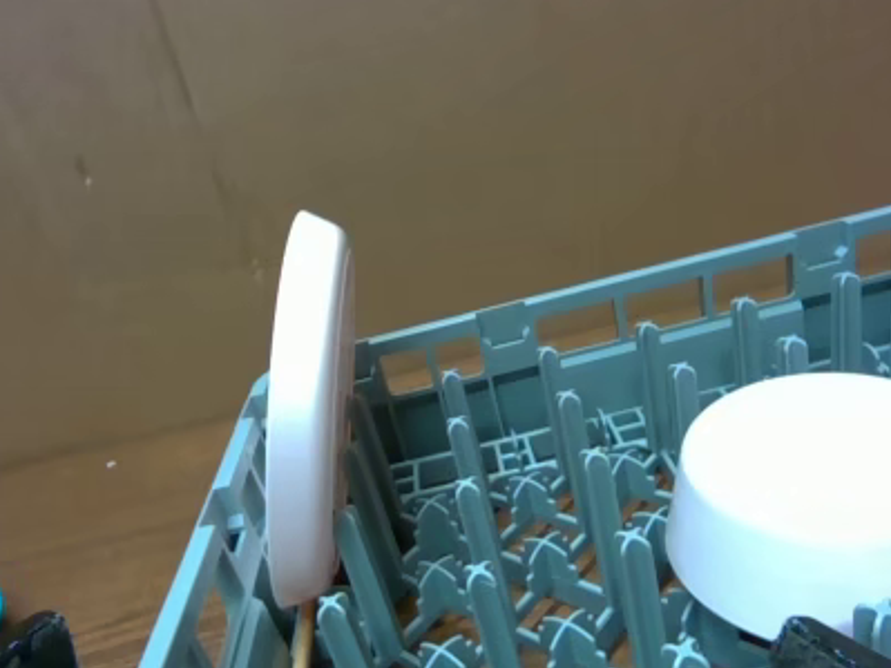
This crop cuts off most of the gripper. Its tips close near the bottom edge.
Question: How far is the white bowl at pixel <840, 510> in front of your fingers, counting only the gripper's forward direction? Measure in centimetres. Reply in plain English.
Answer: Roughly 11.9 cm.

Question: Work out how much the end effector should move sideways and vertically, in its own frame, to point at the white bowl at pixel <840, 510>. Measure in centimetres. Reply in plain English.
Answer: The sideways and vertical offset from the gripper's axis to the white bowl at pixel <840, 510> is 13.1 cm right and 5.8 cm down.

